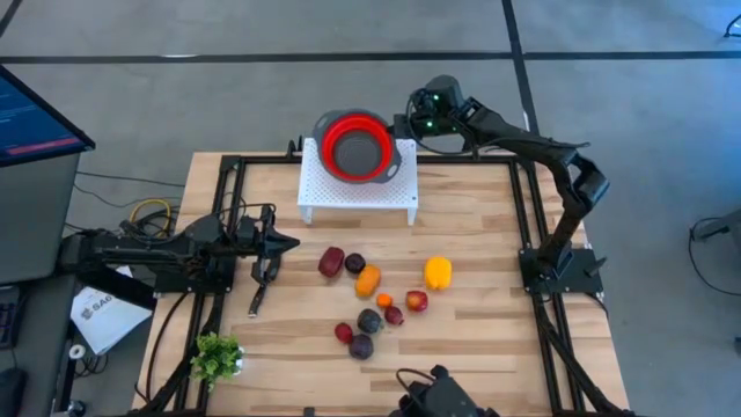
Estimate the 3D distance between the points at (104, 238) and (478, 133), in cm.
83.1
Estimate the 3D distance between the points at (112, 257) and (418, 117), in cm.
77.5
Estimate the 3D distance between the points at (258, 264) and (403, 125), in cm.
44.6
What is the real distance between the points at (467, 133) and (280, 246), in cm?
48.4
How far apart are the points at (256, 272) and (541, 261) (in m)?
0.684
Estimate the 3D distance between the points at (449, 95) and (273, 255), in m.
0.536
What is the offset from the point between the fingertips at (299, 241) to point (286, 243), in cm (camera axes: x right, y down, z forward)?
-2.7, 0.4, -1.1
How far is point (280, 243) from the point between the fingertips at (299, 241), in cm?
4.3
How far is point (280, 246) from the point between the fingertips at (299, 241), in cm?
4.4
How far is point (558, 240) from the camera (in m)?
0.852
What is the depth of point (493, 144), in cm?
78.3
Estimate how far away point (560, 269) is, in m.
0.937
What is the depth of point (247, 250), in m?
0.836
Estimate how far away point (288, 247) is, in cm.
86.2
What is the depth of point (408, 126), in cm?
85.0
